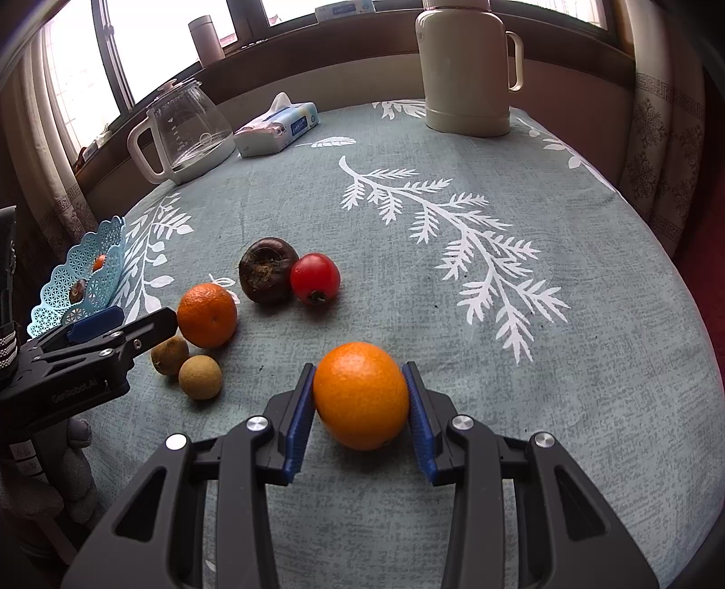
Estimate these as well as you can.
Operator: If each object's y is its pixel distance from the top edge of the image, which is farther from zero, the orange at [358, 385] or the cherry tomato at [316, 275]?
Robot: the orange
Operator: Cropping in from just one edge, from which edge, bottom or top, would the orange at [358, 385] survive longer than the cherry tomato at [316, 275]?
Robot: top
